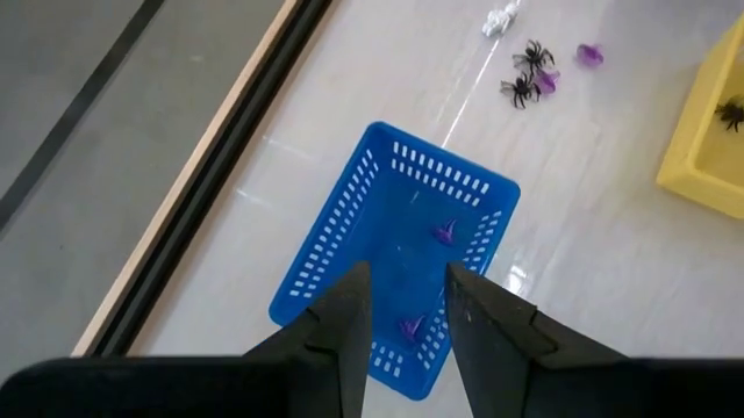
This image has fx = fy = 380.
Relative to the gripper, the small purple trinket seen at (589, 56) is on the right.
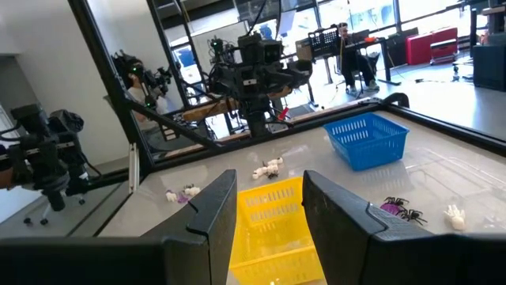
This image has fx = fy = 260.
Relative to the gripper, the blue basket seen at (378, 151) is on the right.
